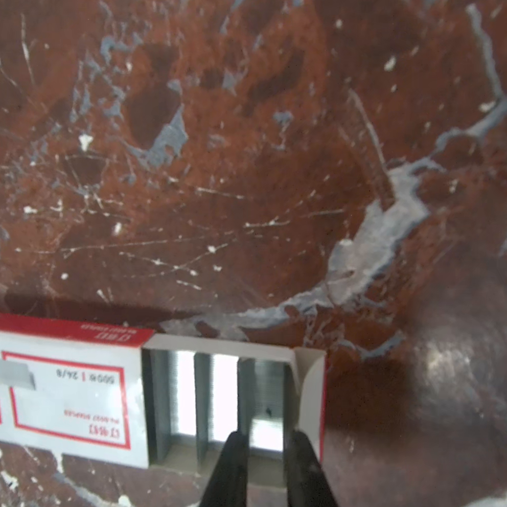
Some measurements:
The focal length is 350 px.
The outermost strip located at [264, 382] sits 16 millimetres from the gripper's fingertips.
